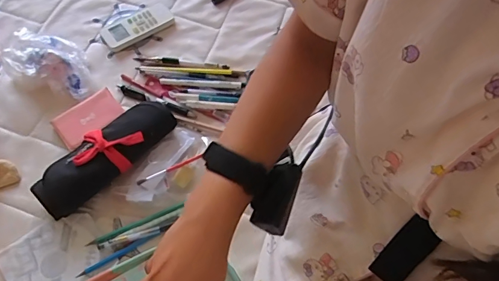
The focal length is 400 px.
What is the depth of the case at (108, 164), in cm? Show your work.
Endpoints: (41, 204), (165, 106)
Real span: about 22.8 cm
Span in the image = sqrt((165 - 41)^2 + (204 - 106)^2) = 158 px
Distance = focal length * real span / span in the image = 400 * 22.8 / 158 = 57.7 cm
